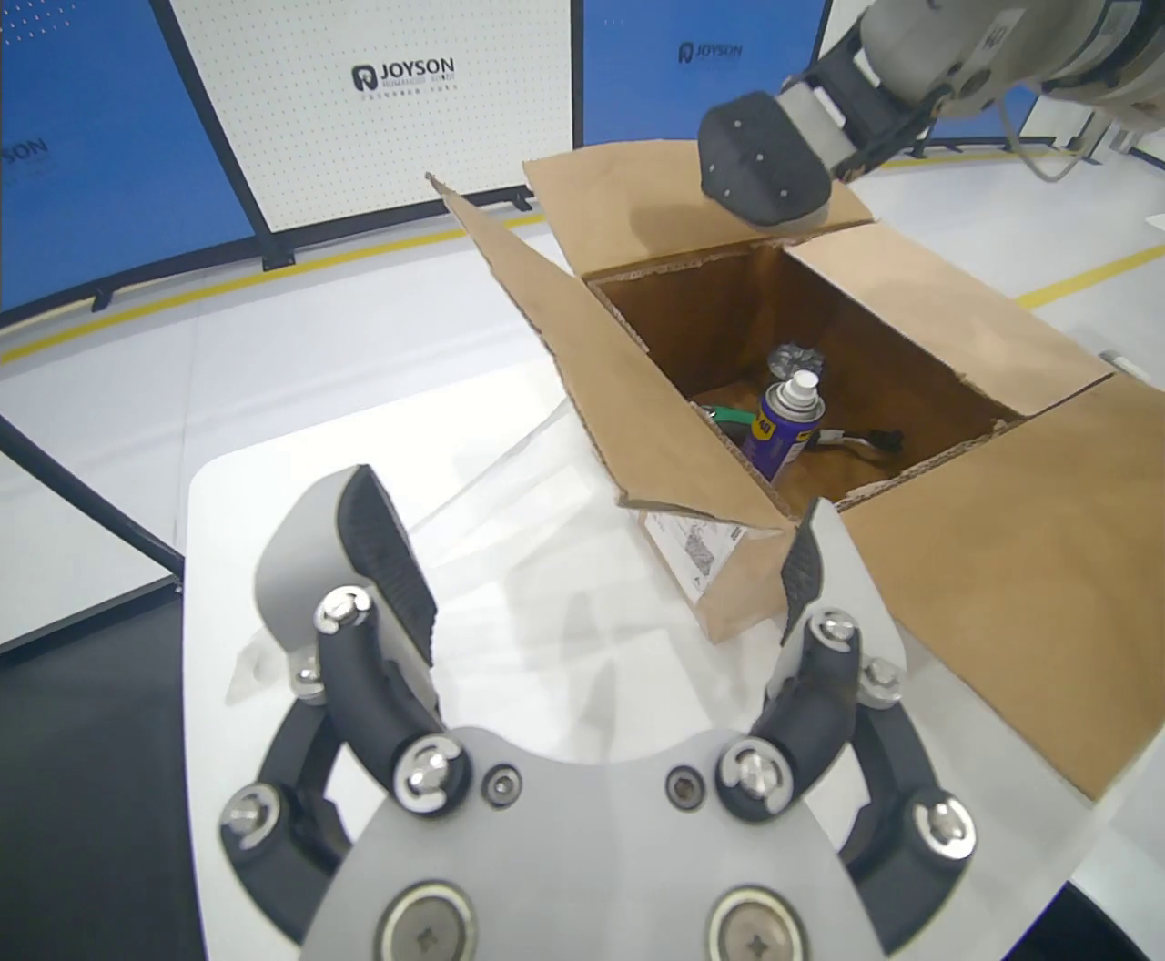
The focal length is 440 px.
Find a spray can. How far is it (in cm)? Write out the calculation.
Pixel: (786, 421)
Edge pixels: (759, 406), (809, 438)
Size in the image = √((809 - 759)² + (438 - 406)²) = 59 px
Actual size ≈ 4.4 cm
Distance = focal length · actual size / size in the image = 440 · 4.4 / 59 = 32.8 cm
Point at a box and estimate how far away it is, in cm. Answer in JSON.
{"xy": [1013, 535], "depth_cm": 17.3}
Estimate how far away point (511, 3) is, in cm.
162.5
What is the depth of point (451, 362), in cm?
150.4
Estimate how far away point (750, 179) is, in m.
0.15
